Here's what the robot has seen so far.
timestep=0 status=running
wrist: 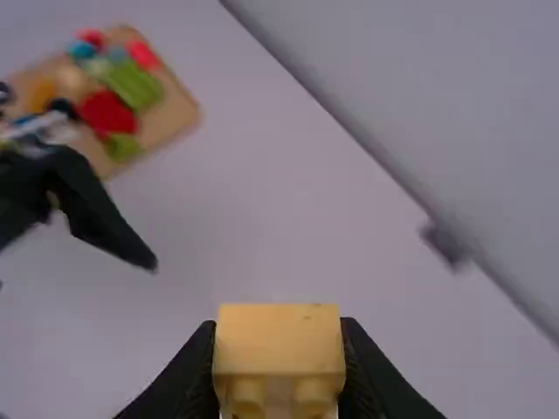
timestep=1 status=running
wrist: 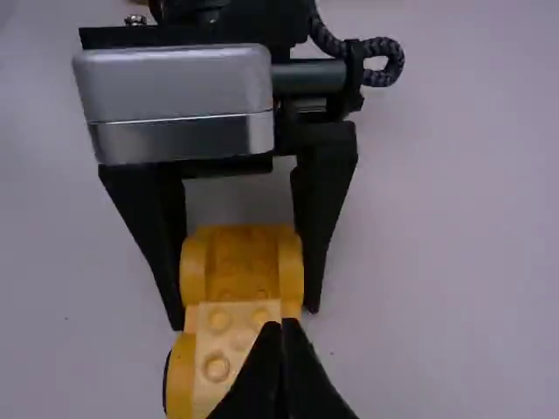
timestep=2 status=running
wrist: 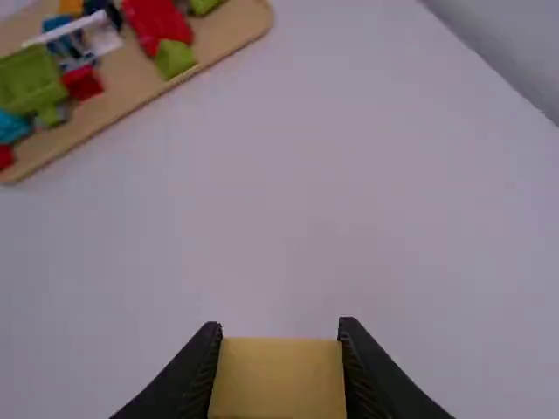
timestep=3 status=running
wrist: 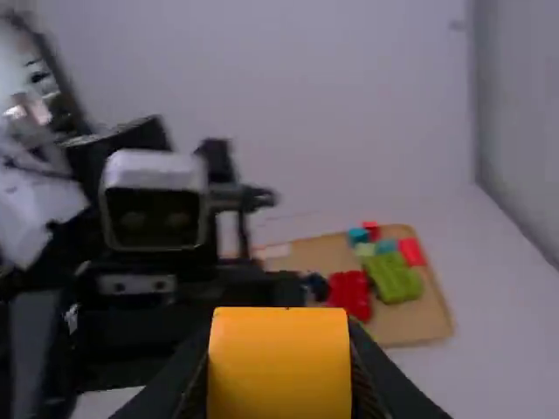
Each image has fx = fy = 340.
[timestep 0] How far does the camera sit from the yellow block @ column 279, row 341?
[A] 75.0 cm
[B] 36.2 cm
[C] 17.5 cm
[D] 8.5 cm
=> [D] 8.5 cm
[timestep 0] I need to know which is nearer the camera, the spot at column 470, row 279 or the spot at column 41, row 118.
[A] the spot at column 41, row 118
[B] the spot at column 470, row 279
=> [B] the spot at column 470, row 279
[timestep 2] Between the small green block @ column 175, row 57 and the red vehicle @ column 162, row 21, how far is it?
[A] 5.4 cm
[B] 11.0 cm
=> [A] 5.4 cm
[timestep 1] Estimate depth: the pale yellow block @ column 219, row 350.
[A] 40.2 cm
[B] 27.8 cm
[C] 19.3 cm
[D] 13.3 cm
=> [D] 13.3 cm
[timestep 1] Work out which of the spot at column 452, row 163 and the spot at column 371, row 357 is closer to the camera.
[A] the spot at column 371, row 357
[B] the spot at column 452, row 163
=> [A] the spot at column 371, row 357
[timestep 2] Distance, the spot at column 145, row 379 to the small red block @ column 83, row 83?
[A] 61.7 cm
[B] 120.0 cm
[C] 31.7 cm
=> [C] 31.7 cm
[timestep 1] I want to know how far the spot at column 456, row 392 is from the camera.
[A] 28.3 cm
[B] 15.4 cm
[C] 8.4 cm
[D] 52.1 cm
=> [B] 15.4 cm
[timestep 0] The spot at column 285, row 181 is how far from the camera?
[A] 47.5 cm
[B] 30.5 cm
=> [A] 47.5 cm
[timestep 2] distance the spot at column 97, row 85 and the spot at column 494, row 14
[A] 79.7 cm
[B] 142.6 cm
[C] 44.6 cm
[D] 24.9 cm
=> [C] 44.6 cm
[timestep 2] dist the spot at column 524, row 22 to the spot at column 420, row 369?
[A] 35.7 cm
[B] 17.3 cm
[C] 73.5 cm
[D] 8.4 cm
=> [A] 35.7 cm
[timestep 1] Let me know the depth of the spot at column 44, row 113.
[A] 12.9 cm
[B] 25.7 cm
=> [B] 25.7 cm
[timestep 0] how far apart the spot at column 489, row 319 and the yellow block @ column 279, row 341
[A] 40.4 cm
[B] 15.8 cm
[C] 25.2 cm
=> [A] 40.4 cm
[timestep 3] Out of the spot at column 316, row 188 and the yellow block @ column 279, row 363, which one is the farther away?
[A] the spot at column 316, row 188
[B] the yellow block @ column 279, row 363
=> [A] the spot at column 316, row 188
